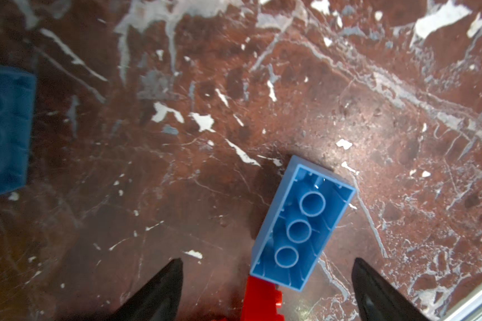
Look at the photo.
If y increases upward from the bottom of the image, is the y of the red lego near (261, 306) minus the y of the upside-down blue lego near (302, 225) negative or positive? negative
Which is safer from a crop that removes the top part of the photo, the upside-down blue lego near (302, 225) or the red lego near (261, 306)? the red lego
